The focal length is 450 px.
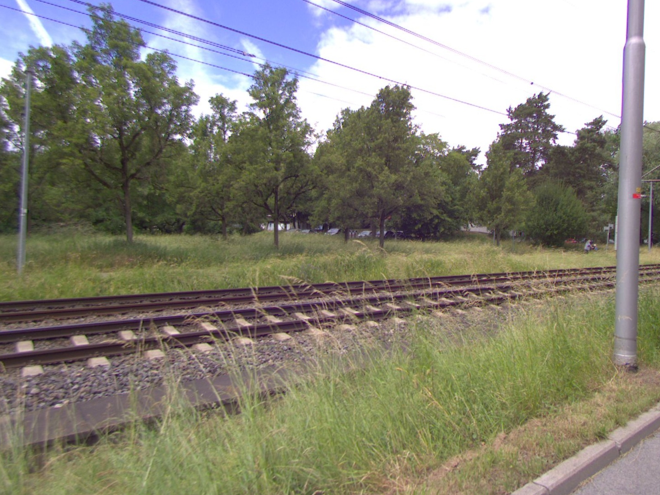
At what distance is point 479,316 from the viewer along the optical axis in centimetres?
911

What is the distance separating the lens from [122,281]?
1436 cm

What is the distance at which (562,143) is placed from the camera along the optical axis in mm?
43613

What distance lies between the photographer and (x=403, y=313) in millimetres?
8885

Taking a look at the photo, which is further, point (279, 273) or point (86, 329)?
point (279, 273)

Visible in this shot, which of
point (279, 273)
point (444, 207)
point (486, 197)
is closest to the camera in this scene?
point (279, 273)

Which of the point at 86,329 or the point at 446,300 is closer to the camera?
the point at 86,329

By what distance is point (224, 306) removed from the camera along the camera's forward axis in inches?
398

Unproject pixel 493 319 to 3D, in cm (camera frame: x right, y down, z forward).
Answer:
(335, 142, 904)

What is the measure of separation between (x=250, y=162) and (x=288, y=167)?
85.7 inches

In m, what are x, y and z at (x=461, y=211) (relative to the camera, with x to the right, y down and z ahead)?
(14.70, -3.87, 49.71)

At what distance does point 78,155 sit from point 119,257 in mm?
3953

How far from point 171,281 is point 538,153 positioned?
5092 cm

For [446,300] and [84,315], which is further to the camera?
[446,300]

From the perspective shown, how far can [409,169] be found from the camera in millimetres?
26351

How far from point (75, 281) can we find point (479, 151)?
73985 mm

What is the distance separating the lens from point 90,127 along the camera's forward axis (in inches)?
653

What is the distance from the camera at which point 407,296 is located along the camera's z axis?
1107 centimetres

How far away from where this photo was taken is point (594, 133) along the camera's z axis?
145ft

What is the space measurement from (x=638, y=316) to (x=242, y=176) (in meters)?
18.4

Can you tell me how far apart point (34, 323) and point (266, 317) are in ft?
12.6

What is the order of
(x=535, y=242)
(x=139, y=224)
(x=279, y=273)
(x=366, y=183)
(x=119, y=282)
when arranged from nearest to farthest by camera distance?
(x=119, y=282), (x=279, y=273), (x=366, y=183), (x=535, y=242), (x=139, y=224)

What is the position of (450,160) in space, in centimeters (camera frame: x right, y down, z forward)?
(1412, -974, 5212)
